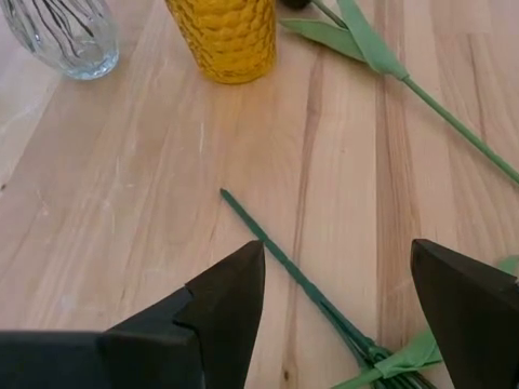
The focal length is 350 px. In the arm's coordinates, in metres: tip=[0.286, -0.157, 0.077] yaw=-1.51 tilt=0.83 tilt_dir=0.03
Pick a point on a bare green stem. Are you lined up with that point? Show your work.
Bare green stem: at (310, 289)
Spot straight below the gripper: (317, 308)
Gap right in the image ≈ -0.002 m
Gap up in the image ≈ 0.010 m
Image right, in the arm's axes = (cos(yaw), sin(yaw)) = (cos(-1.51), sin(-1.51)) = (0.061, -0.998)
Image up, in the arm's axes = (-sin(yaw), cos(yaw)) = (0.998, 0.061)
Move = gap right × image right + gap up × image up = -0.002 × (0.061, -0.998) + 0.010 × (0.998, 0.061) = (0.010, 0.003) m
Target = tip + move = (0.286, -0.157) + (0.010, 0.003) = (0.296, -0.154) m
Distance to move = √(0.010² + 0.003²) = 0.010 m
Lined up (within 0.02 m)? 0.010 < 0.02, so yes
